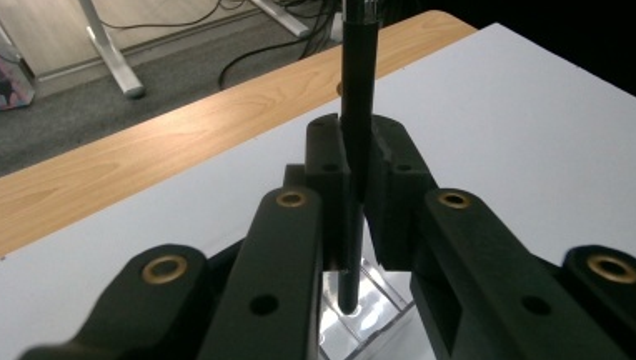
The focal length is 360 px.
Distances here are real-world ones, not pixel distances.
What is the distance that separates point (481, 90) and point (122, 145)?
377 millimetres

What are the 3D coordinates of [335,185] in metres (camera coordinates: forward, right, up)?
(0.086, 0.004, -0.001)

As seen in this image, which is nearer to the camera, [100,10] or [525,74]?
[525,74]

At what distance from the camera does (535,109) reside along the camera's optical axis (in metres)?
0.383

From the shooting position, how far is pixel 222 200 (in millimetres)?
289

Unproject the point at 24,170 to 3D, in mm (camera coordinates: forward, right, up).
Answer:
(318, -252, 8)

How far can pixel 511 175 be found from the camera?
1.052 ft

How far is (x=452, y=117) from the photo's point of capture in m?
0.367

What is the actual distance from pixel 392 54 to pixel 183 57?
1.244 meters

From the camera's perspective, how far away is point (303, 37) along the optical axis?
5.280 ft

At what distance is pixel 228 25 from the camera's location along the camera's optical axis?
165.8 cm

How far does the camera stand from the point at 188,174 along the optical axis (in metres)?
0.303

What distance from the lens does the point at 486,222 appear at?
7.1cm

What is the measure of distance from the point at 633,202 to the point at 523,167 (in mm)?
96

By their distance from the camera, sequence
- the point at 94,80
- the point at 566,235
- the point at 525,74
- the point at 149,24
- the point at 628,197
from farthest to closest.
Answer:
the point at 149,24
the point at 94,80
the point at 525,74
the point at 628,197
the point at 566,235

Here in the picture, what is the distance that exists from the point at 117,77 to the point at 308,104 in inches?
46.44

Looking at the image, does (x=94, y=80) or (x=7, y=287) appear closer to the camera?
(x=7, y=287)
